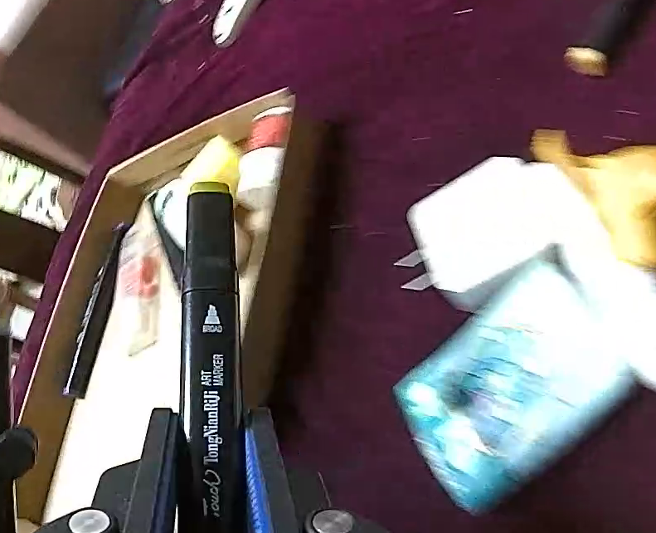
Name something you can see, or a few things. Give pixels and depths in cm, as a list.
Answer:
- tray (66, 292): 35.7 cm
- white charger (489, 226): 19.2 cm
- teal packet (506, 392): 16.4 cm

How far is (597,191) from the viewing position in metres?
0.151

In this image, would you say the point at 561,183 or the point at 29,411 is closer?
the point at 561,183

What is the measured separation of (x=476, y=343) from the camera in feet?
0.592

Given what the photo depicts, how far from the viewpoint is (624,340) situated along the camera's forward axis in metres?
0.145

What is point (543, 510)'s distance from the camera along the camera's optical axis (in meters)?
0.153

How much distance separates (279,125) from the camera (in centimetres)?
28.2

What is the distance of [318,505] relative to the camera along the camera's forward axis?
82mm

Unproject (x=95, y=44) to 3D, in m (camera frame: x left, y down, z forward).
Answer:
(0.678, -0.705, 1.359)

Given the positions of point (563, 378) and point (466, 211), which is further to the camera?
point (466, 211)

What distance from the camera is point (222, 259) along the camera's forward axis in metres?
0.130

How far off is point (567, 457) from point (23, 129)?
56.80 inches

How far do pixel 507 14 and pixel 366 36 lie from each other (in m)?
0.106

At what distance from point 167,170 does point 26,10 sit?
4.164ft

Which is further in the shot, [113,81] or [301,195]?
[113,81]

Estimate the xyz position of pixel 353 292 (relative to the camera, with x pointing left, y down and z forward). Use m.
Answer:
(-0.012, 0.012, 0.245)

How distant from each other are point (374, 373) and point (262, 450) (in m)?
0.127

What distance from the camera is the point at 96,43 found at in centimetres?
136.0
